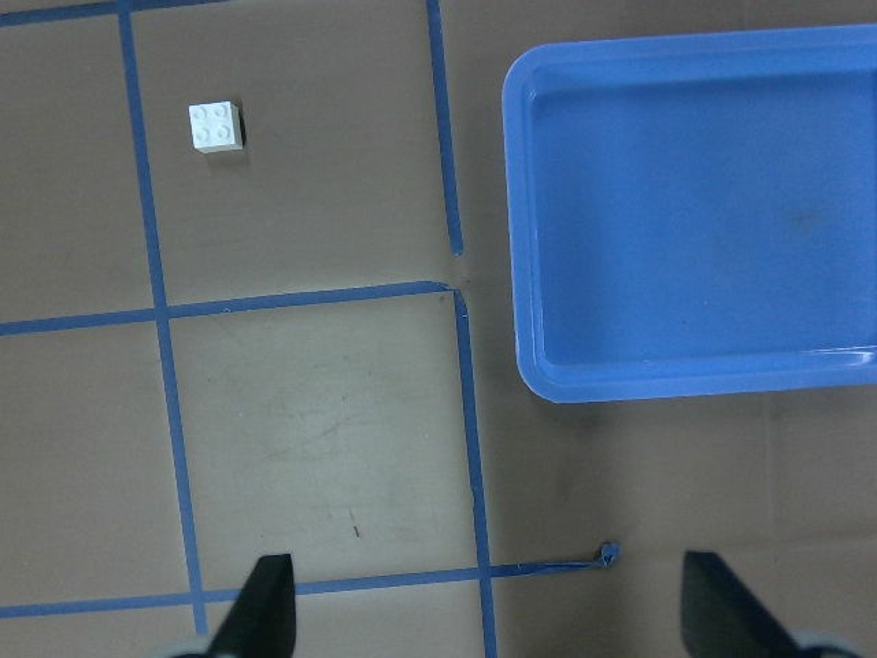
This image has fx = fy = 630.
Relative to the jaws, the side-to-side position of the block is 185mm left.
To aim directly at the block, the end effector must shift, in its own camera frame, up.
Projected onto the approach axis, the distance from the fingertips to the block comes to 340mm.
